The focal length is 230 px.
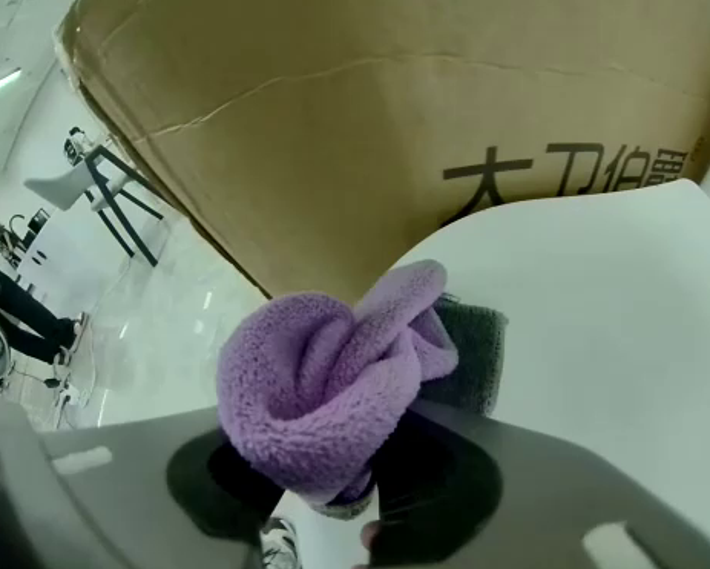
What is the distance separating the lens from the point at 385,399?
7.1 cm

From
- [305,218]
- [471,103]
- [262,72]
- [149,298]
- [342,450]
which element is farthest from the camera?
[149,298]

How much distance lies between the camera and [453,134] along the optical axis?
0.139 m

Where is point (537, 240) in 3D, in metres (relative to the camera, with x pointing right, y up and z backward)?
(0.132, 0.031, -0.144)

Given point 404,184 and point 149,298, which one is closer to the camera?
point 404,184

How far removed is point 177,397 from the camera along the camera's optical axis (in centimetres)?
58.7

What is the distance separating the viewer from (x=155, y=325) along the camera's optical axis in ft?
2.532

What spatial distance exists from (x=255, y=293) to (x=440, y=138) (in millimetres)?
718

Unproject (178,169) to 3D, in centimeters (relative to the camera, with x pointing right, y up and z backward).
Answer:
(-13.8, 9.1, -14.2)

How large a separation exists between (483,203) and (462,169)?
1.78 inches

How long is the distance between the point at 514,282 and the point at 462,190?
90 mm

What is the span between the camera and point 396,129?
13.7 cm

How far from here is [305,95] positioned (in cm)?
11.4

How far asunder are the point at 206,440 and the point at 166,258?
53.25 inches

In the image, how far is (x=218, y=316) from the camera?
0.717 meters

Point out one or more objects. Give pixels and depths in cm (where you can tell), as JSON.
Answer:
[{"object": "white toilet wall", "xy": [600, 327]}, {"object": "cloth", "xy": [325, 387], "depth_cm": 8.2}]

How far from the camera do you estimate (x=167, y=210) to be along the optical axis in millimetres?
1313

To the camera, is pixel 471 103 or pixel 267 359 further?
pixel 471 103
